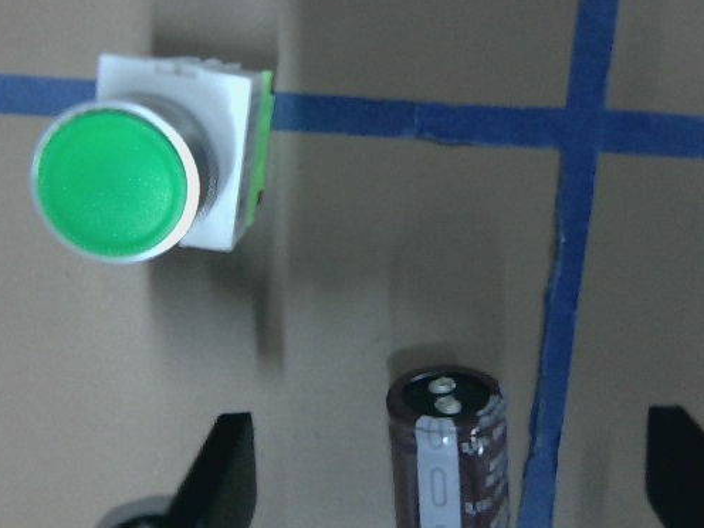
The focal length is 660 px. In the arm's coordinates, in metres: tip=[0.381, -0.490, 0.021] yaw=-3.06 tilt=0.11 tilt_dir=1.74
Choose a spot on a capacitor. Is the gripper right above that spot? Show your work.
Capacitor: pixel (449, 425)
Going straight down, the gripper lands at: (444, 425)
Offset right in the picture ≈ 0.000 m
Offset up in the picture ≈ 0.004 m
Picture right, in the arm's axes = (cos(yaw), sin(yaw)) = (cos(-3.06), sin(-3.06)) = (-0.997, -0.082)
Picture up, in the arm's axes = (-sin(yaw), cos(yaw)) = (0.082, -0.997)
Move = offset right * picture right + offset up * picture up = 0.000 * (-0.997, -0.082) + 0.004 * (0.082, -0.997) = (0.000, -0.004) m
New position = tip + move = (0.381, -0.490) + (0.000, -0.004) = (0.381, -0.494) m
Distance to move = sqrt(0.000^2 + (-0.004)^2) = 0.004 m
Lined up (within 0.02 m)? 0.004 < 0.02, so yes
